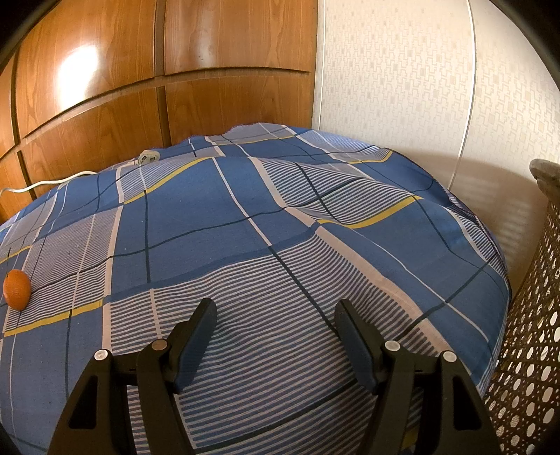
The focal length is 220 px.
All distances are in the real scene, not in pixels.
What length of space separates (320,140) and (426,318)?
0.396m

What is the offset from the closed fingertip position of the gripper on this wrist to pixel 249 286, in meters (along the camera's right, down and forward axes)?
(-0.017, -0.010, 0.006)

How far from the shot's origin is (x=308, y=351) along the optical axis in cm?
10.0

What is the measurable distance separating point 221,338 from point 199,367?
0.068ft

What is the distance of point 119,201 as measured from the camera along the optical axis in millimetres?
222

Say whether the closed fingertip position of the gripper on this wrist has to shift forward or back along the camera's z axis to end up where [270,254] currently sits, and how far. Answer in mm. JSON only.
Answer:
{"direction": "forward", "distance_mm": 30}

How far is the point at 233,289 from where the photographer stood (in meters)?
0.133

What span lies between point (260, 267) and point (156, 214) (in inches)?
5.19

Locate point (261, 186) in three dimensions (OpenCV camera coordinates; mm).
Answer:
(-14, -61, 221)

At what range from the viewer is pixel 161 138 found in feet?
1.262

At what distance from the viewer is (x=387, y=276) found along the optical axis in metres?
0.112

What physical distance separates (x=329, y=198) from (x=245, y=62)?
41.1 cm

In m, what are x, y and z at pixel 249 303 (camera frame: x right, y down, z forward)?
(-0.015, 0.035, 0.125)

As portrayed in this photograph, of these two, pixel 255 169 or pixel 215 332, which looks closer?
pixel 215 332

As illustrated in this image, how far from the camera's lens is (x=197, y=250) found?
0.524 ft

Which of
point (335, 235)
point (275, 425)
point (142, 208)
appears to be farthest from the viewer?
point (142, 208)

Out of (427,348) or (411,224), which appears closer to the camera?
(427,348)

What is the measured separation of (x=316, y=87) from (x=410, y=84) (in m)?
0.284

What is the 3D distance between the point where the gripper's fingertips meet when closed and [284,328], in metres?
0.020

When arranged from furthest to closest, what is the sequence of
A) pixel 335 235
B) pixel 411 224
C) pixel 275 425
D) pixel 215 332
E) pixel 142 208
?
pixel 142 208 → pixel 411 224 → pixel 335 235 → pixel 215 332 → pixel 275 425

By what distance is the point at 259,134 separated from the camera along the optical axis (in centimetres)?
42.5

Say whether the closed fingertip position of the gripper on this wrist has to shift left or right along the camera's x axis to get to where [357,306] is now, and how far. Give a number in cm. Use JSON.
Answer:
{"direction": "right", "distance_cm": 4.5}

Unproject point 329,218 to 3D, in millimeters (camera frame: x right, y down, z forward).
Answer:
(49, -23, 189)

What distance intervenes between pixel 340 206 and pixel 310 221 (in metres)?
0.049

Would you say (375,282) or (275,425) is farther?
(375,282)

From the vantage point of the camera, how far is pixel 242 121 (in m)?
0.451

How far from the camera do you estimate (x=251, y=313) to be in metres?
0.119
